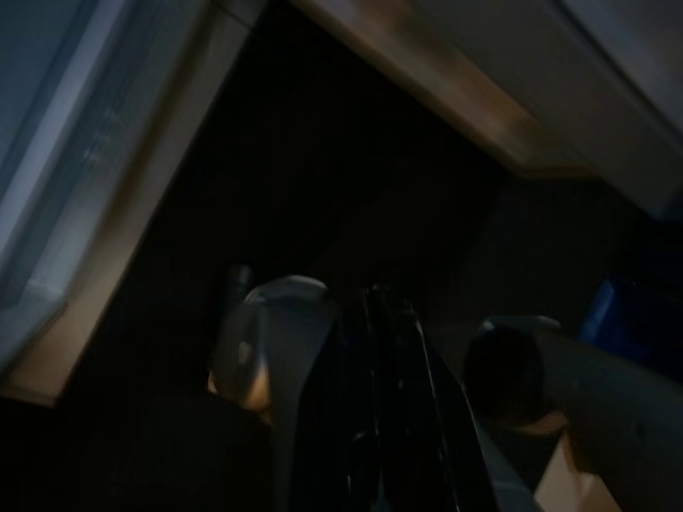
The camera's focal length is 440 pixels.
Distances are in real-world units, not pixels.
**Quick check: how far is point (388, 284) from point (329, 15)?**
42.1 cm

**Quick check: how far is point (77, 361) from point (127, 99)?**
37.2 cm

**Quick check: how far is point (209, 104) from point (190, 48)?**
7.1 cm

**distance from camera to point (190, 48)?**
54.8 cm

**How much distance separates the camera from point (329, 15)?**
58.9 cm

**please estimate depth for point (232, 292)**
64.7 cm

